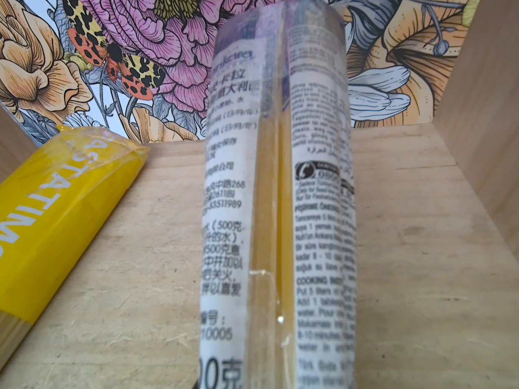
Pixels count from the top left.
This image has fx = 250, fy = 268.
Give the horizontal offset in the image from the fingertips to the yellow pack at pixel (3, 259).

Left 14.1 cm

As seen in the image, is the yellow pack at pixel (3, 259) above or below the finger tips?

Above

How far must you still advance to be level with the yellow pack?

5.4 cm

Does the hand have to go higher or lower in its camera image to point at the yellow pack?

Up

